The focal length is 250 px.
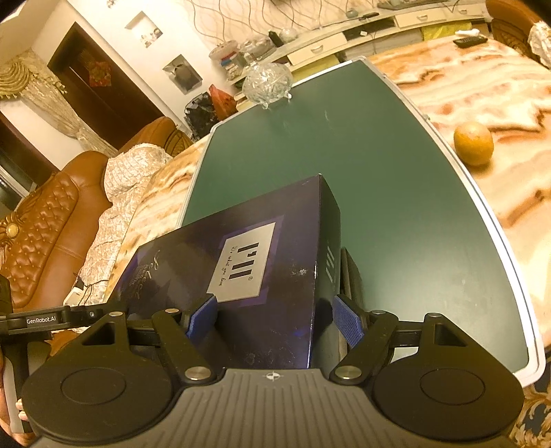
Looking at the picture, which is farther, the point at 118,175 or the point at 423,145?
the point at 118,175

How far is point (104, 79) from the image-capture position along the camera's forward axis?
2042 mm

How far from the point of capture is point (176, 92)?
80.22 inches

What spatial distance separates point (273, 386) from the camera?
5.2 cm

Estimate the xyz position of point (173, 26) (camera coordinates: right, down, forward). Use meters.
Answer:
(-0.851, -1.798, 1.517)

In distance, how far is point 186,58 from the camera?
5.810ft

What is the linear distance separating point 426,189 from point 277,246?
0.262m

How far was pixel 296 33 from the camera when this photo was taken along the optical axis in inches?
64.02

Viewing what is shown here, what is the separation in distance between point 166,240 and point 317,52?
1.961 metres

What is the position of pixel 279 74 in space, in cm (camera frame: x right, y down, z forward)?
(1.9, -45.1, 61.1)

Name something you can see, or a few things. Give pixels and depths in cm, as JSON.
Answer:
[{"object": "orange fruit", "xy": [474, 143], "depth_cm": 24.6}]

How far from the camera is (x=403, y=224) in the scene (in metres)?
0.294

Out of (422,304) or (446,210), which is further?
(446,210)

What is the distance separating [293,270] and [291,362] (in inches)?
1.88

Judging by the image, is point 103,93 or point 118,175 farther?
point 103,93

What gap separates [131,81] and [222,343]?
276.6 centimetres

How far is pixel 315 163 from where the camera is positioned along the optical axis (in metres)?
0.449

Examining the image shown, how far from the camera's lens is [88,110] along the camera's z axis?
214.6cm
